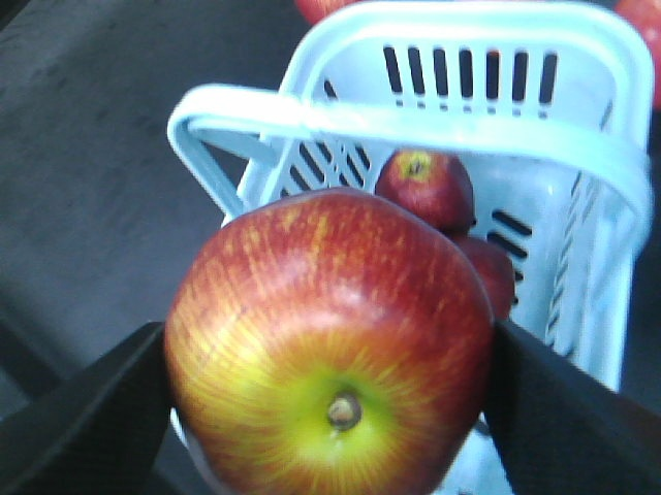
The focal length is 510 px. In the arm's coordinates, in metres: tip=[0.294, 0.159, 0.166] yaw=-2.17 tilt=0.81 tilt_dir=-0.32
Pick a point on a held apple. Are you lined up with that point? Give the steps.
Held apple: at (331, 345)
Going straight down, the gripper lands at: (328, 360)
Error right in the picture ≈ 0.007 m
Error up in the picture ≈ -0.001 m
Picture right, in the arm's axes = (cos(yaw), sin(yaw)) = (cos(-2.17), sin(-2.17)) = (-0.564, -0.826)
Picture up, in the arm's axes = (-sin(yaw), cos(yaw)) = (0.826, -0.564)
Move = error right × picture right + error up × picture up = 0.007 × (-0.564, -0.826) + (-0.001) × (0.826, -0.564) = (-0.005, -0.005) m
Target = tip + move = (0.294, 0.159) + (-0.005, -0.005) = (0.289, 0.154) m
Length of the move = √((-0.005)² + (-0.005)²) = 0.007 m
Lined up (within 0.02 m)? 0.007 < 0.02, so yes
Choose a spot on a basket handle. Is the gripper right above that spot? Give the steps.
Basket handle: at (413, 124)
Going straight down, the gripper lands at: (328, 360)
Error right in the picture ≈ 0.022 m
Error up in the picture ≈ 0.082 m
Picture right, in the arm's axes = (cos(yaw), sin(yaw)) = (cos(-2.17), sin(-2.17)) = (-0.564, -0.826)
Picture up, in the arm's axes = (-sin(yaw), cos(yaw)) = (0.826, -0.564)
Move = error right × picture right + error up × picture up = 0.022 × (-0.564, -0.826) + 0.082 × (0.826, -0.564) = (0.055, -0.064) m
Target = tip + move = (0.294, 0.159) + (0.055, -0.064) = (0.349, 0.095) m
Length of the move = √(0.055² + (-0.064)²) = 0.084 m
Lined up (within 0.02 m)? 0.084 ≥ 0.02, so no
